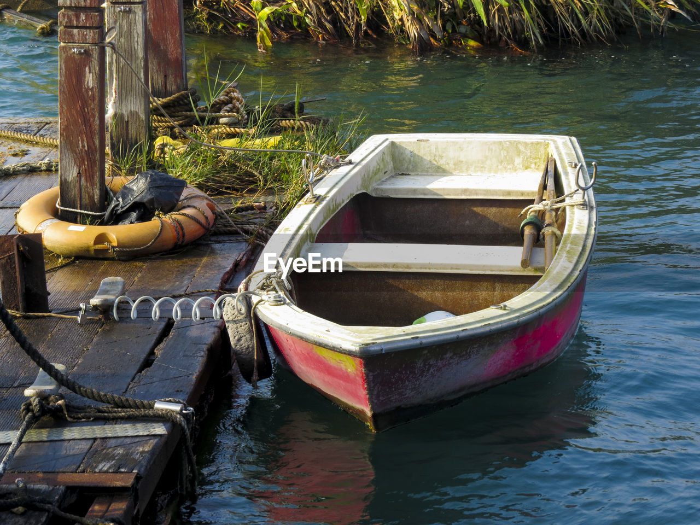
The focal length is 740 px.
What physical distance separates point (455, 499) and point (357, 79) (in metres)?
8.61

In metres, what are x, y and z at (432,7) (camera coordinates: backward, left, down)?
(-11.58, -1.29, -3.96)

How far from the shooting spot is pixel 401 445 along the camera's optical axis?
357cm

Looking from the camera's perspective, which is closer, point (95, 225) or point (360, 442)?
point (360, 442)

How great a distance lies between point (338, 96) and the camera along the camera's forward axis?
401 inches

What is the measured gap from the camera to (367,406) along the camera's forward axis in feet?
10.7

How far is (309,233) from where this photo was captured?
427 centimetres

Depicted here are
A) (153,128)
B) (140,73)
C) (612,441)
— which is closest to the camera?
(612,441)

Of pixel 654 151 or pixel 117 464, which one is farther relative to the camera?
pixel 654 151

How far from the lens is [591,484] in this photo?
331 centimetres

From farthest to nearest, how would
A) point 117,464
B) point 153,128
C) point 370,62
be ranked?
point 370,62
point 153,128
point 117,464

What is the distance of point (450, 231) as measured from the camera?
5.39 m

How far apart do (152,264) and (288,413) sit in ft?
4.56

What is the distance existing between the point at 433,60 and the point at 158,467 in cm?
976

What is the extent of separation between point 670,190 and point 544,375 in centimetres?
356

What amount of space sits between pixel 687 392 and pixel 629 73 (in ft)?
25.2

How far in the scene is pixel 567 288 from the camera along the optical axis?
3586mm

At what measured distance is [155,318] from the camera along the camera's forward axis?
384 centimetres

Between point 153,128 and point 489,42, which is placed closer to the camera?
point 153,128

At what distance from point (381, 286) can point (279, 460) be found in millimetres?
1159

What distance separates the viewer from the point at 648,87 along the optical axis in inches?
391

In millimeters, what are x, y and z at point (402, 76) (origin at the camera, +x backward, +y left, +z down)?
(-10984, -778, -2738)

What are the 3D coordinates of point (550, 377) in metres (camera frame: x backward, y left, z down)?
(-4.14, -1.12, 0.64)
